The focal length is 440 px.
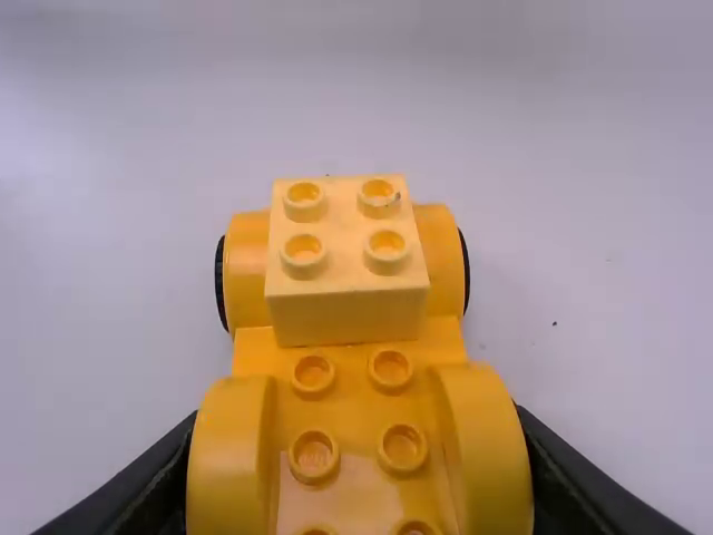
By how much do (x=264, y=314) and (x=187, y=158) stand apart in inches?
4.16

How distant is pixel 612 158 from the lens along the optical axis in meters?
0.18

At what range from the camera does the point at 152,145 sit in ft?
0.59

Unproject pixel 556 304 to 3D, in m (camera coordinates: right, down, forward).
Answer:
(0.059, 0.010, 0.128)

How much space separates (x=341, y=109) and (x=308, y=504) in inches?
6.65

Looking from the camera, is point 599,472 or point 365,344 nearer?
point 599,472

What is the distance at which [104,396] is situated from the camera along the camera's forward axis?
0.356 feet

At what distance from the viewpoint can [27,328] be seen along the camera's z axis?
4.78 inches

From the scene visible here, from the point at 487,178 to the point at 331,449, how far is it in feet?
0.41

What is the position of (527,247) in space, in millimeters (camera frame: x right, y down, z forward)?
(56, -8, 144)

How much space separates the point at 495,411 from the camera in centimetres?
7.2

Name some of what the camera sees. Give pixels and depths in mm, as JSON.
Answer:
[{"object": "pale yellow two-by-two brick", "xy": [348, 280], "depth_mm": 82}]

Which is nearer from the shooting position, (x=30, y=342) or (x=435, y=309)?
(x=435, y=309)

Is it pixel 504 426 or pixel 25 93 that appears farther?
pixel 25 93

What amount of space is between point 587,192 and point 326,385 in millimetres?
132

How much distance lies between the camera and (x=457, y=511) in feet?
0.23

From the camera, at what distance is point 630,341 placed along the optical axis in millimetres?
121

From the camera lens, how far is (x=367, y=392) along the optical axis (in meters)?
0.09
